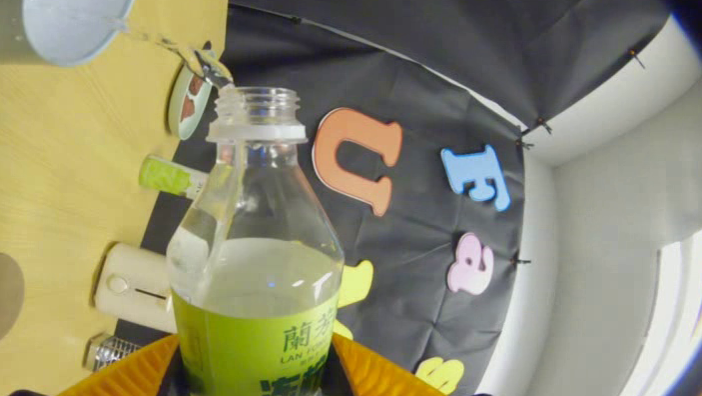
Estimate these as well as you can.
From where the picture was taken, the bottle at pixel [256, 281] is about 8.7cm away.
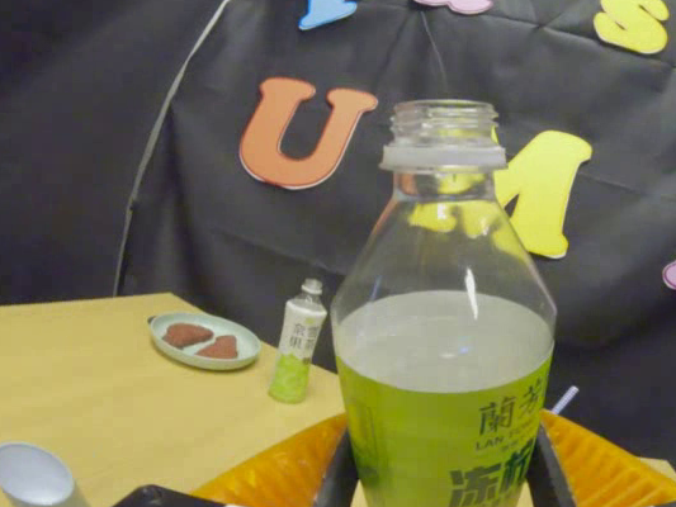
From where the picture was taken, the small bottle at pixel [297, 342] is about 59.0cm away.
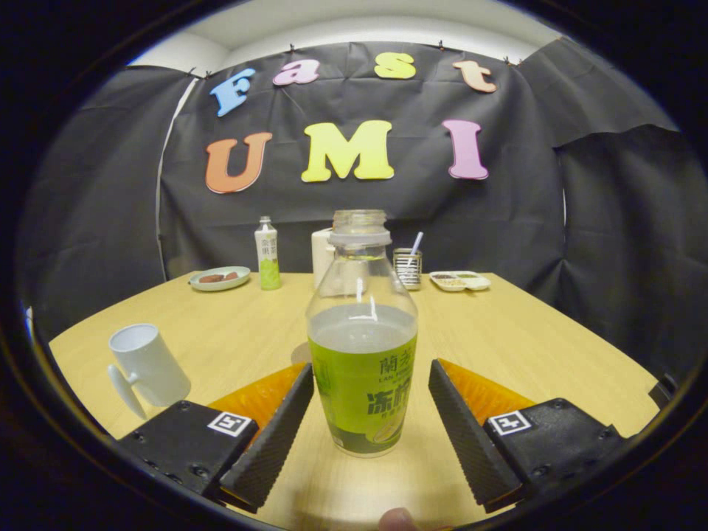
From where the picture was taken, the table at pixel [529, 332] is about 29.6cm away.
